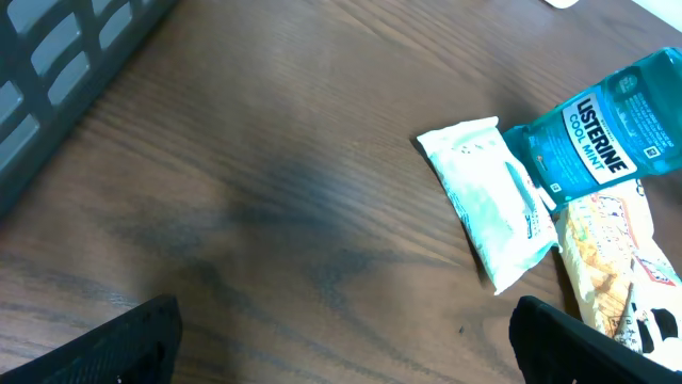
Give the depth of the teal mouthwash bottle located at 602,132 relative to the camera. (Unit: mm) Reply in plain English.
The estimated depth of the teal mouthwash bottle located at 602,132 from the camera is 223 mm.
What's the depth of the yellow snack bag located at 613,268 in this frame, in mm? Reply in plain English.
The range from the camera to the yellow snack bag located at 613,268 is 263 mm.
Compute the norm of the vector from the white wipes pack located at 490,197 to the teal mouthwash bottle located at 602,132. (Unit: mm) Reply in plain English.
Between the white wipes pack located at 490,197 and the teal mouthwash bottle located at 602,132, the distance is 81 mm.
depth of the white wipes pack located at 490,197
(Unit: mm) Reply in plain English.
Along the camera's viewing axis, the white wipes pack located at 490,197 is 236 mm out.
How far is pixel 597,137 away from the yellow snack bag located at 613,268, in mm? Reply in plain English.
Going straight from pixel 597,137 to the yellow snack bag located at 613,268 covers 110 mm.
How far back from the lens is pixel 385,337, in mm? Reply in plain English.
The camera is separated from pixel 385,337 by 209 mm.
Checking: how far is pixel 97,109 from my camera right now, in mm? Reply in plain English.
Pixel 97,109 is at a depth of 185 mm.
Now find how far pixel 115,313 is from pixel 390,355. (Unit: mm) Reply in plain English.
distance from pixel 390,355 to pixel 115,313 is roughly 148 mm
